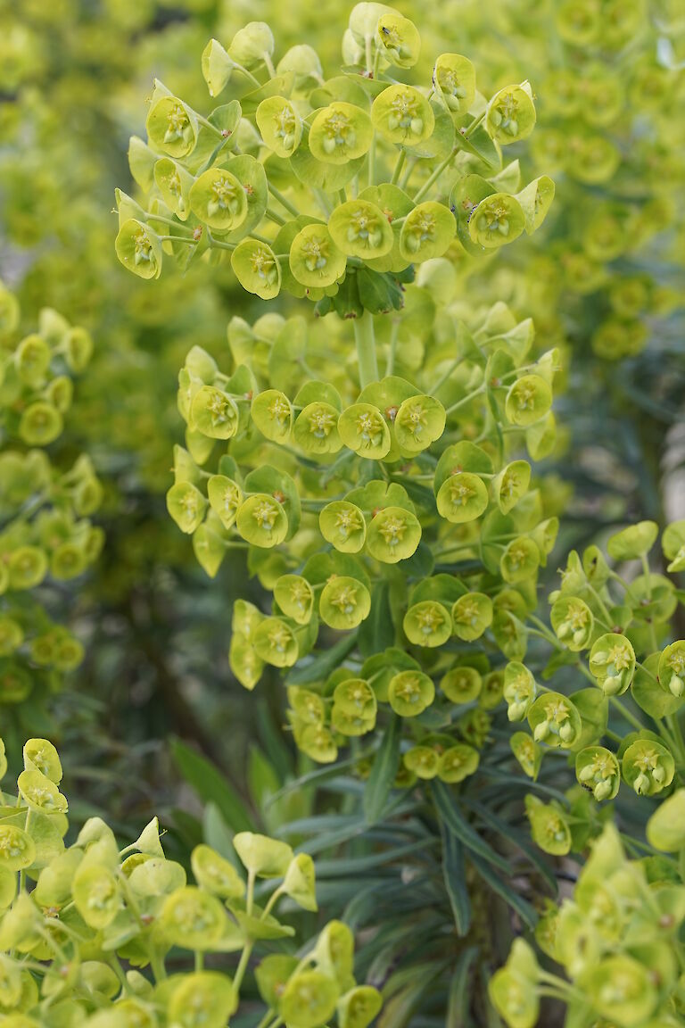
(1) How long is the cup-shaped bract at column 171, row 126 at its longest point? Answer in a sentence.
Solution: A ruler laid along the cup-shaped bract at column 171, row 126 would read about 2.0 cm.
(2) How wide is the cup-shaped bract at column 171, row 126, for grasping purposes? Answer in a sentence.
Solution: The cup-shaped bract at column 171, row 126 is roughly 1.3 cm across.
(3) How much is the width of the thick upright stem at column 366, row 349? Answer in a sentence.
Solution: A gripper closing on the thick upright stem at column 366, row 349 needs an opening of about 0.5 cm.
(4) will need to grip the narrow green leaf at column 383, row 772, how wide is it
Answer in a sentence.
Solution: In reality, the narrow green leaf at column 383, row 772 is 0.7 cm wide.
